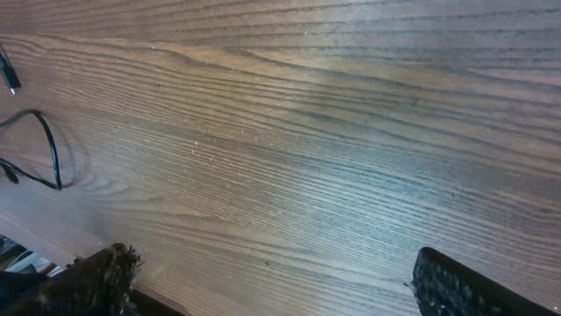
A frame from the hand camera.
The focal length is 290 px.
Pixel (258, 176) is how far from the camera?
Depth: 9.6 inches.

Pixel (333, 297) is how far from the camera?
Depth: 10.4 inches.

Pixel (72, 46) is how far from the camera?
Depth: 11.0 inches.

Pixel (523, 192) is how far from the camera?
Depth: 6.5 inches.

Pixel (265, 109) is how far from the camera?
Depth: 8.5 inches.

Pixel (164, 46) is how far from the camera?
Depth: 9.1 inches.

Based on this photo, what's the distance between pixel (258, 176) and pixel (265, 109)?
~2.4 inches

